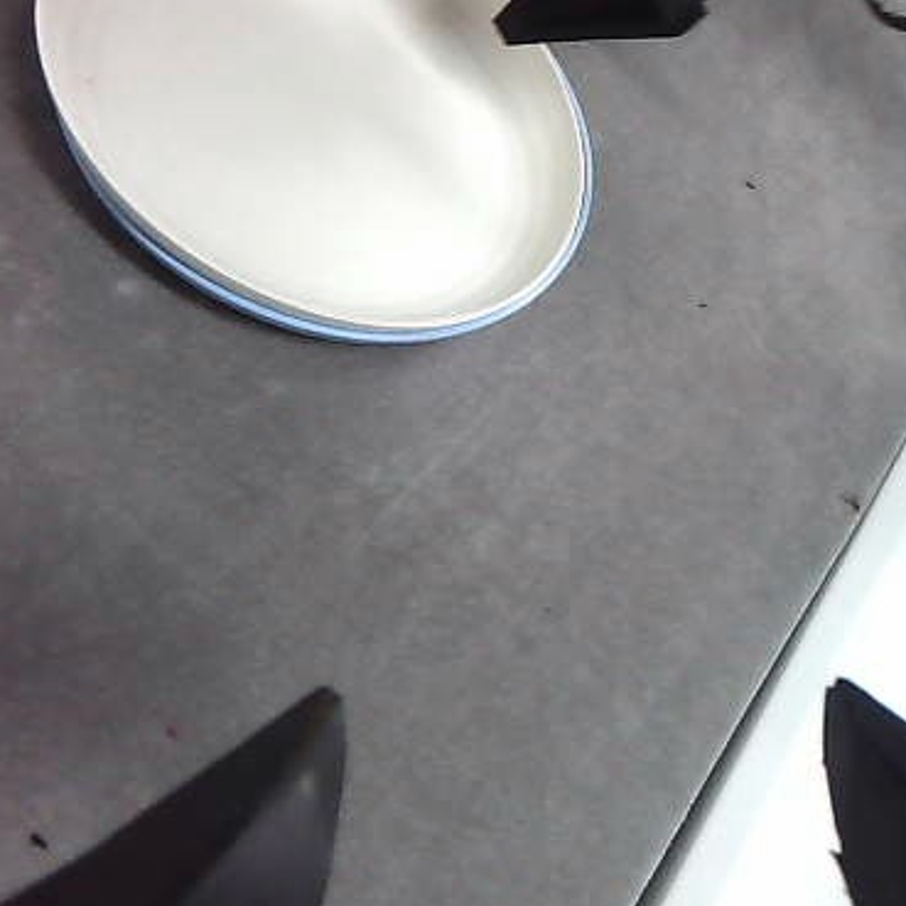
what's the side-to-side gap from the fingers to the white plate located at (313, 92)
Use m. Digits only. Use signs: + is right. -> -0.108
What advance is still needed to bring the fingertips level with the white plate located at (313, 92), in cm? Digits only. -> 35.2
